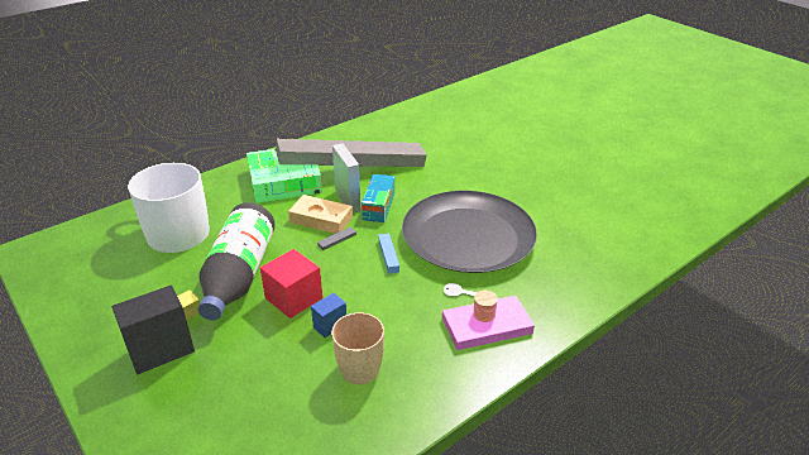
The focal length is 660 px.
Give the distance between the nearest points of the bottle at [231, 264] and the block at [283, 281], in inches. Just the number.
0.6
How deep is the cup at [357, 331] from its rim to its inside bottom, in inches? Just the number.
2.3
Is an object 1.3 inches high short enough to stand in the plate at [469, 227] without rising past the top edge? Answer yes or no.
No.
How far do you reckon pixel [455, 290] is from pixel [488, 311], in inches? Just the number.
3.4
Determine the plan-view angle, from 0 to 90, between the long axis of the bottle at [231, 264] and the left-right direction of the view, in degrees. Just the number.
84
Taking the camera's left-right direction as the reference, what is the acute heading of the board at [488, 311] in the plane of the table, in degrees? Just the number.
16
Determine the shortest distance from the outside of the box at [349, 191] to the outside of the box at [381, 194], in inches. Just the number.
0.3
